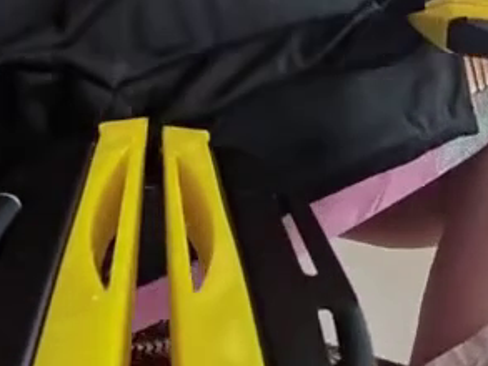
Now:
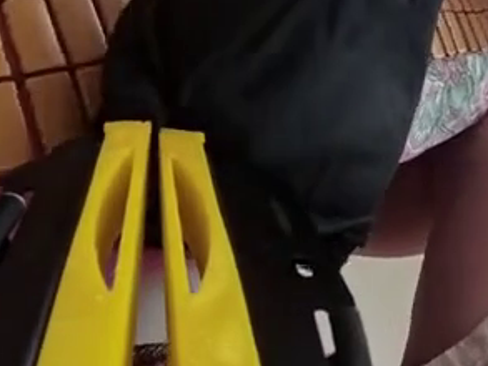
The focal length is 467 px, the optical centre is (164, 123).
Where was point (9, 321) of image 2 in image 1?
on the gripper
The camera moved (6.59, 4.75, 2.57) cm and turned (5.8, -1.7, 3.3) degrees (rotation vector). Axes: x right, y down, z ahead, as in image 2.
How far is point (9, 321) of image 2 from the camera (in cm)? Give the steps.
Match in image 1: it moves with the camera, so can't triangulate
Depth by eye ≈ 7.0 cm
